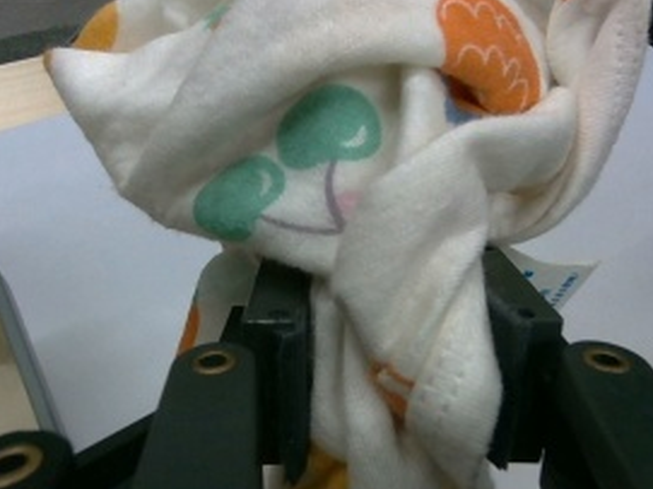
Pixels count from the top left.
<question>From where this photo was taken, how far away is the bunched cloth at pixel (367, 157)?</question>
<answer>Estimated at 8.1 cm.</answer>
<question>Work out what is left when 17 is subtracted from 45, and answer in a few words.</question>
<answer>28</answer>
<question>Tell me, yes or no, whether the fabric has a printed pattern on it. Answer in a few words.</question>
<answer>Yes, it does.</answer>
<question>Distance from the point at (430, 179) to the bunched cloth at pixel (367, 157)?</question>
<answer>It comes to 1.2 cm.</answer>
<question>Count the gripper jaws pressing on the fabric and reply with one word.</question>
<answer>Two</answer>
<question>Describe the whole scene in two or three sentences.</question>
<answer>A dark gripper with two jaws is holding a bunched, cream-coloured cloth printed with green and orange shapes. A pale, plain surface lies below and behind it, with a strip of light wood near the upper left.</answer>
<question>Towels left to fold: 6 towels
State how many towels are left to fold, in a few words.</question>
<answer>6 towels</answer>
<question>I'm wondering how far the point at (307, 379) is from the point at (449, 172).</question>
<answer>About 3.7 cm, straight-line.</answer>
